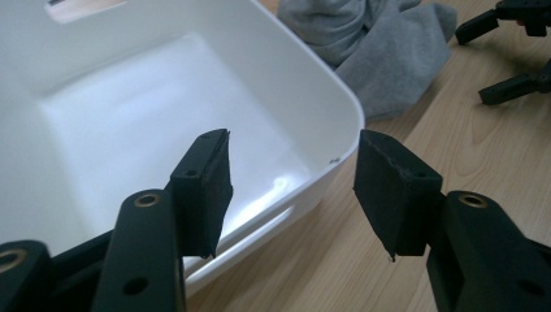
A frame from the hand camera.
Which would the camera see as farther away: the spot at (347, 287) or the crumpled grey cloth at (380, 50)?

the crumpled grey cloth at (380, 50)

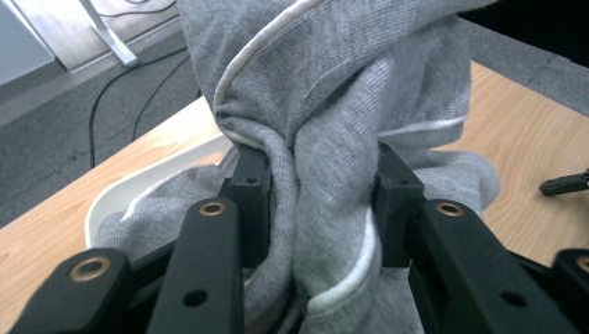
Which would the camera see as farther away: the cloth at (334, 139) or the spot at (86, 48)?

the spot at (86, 48)

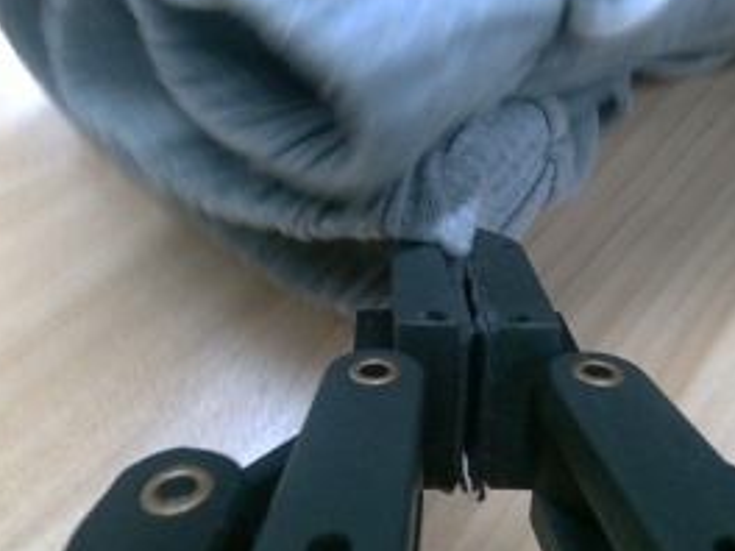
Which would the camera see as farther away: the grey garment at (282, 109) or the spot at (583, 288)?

the spot at (583, 288)

